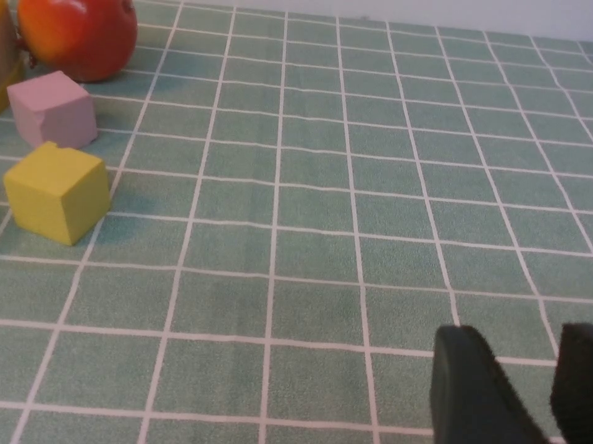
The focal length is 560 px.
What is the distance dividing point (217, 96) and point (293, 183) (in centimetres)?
11.1

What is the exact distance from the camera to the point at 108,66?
0.397 meters

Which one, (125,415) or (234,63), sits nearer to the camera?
(125,415)

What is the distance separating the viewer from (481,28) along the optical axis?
0.555 metres

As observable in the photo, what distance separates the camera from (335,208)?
34.0 cm

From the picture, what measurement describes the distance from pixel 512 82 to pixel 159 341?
37.7cm

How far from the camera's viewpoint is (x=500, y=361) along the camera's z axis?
269 millimetres

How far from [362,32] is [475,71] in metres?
0.109

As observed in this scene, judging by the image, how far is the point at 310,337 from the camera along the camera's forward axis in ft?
0.880

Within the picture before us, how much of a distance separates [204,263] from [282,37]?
27.9 cm

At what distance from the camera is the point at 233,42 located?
484 mm

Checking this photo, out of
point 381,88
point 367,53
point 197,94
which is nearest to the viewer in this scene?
point 197,94

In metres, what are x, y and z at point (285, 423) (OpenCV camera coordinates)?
(-0.005, 0.085, 0.235)

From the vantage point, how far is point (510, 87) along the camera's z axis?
1.558 ft

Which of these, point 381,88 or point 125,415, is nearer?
point 125,415

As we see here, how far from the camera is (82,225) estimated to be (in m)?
0.298

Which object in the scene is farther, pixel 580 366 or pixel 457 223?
pixel 457 223

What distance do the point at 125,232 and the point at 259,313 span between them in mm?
91

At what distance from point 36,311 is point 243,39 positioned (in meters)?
0.312

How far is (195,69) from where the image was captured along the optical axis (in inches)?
17.47

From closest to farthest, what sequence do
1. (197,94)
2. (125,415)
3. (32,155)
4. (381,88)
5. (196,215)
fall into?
(125,415), (32,155), (196,215), (197,94), (381,88)

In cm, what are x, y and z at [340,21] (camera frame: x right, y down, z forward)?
(4.2, -19.1, 53.8)

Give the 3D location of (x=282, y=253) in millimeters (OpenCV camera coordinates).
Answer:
(-8, 17, 308)
